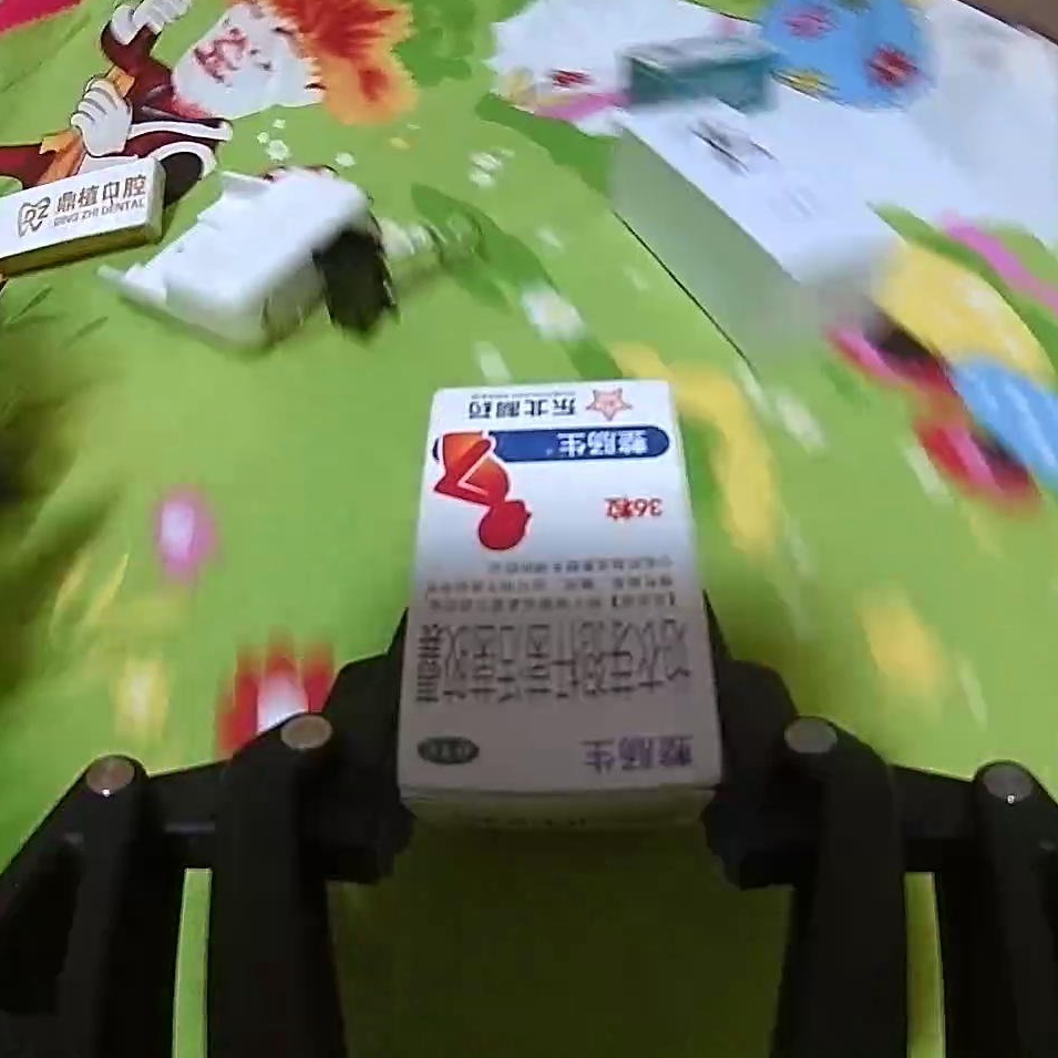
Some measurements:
Question: Toward which side of the frame must the long grey box at (728, 226) be moved to get to the dental box at (75, 223)? Say left or right.
Answer: left

Question: The white box at (254, 270) is where the long grey box at (728, 226) has to end up. Which way does it move, left or right?
Answer: left

Question: Is the medicine box at (558, 593) wider than what fits between fingers that open to 16 millimeters?
Answer: yes

Question: Would you say the long grey box at (728, 226) is closer to the viewer than the medicine box at (558, 593), or farther from the viewer?
Answer: farther

Question: In this wrist-camera image, is the medicine box at (558, 593) closer to the camera than the white box at (254, 270) or farther from it?
Answer: closer

Question: If the robot picked up the small box at (702, 68) and carried it to the long grey box at (728, 226), would that object end up farther from the camera or closer to it than where it started?
Answer: closer

Question: Which way, closer to the camera or farther from it, must the medicine box at (558, 593) be carried to arrive at the dental box at (75, 223)?
Answer: farther

Question: Someone wants to drag the long grey box at (728, 226) to the medicine box at (558, 593). Do they drag it right or left in the picture?
Answer: left

